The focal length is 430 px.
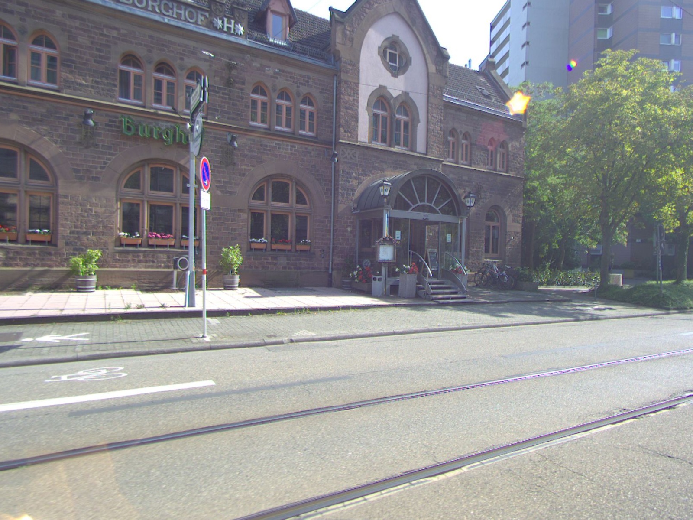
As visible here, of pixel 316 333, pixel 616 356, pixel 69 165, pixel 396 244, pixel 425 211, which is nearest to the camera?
pixel 616 356

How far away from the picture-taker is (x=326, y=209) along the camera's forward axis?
52.8 ft

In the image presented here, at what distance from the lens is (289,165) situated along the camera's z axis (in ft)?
50.1

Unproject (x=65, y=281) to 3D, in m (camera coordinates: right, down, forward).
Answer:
(-7.87, 0.57, 11.86)

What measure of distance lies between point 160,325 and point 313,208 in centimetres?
808

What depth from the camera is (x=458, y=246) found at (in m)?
16.1

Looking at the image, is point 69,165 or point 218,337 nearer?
point 218,337

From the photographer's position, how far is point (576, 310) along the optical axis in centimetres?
1410

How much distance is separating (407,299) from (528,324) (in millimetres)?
3680

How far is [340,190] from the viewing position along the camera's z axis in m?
16.0

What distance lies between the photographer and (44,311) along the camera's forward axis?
857 centimetres

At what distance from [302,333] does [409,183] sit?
8.14m

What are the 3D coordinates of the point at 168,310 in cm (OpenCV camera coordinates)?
(-400, 110, 954)

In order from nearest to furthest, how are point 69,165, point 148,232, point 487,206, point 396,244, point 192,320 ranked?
point 192,320 < point 69,165 < point 148,232 < point 396,244 < point 487,206

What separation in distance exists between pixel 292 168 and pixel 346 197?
2.26m

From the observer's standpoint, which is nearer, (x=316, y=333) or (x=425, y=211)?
(x=316, y=333)

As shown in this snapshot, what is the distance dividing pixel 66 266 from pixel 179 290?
311 centimetres

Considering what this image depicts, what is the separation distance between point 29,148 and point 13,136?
438mm

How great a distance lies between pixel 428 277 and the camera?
15200 mm

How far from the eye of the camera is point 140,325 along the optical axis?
8.68 m

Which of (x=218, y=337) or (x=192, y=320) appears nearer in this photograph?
(x=218, y=337)

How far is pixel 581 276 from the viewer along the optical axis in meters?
28.5

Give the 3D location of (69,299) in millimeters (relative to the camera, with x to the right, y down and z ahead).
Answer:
(-6730, 915, 10274)
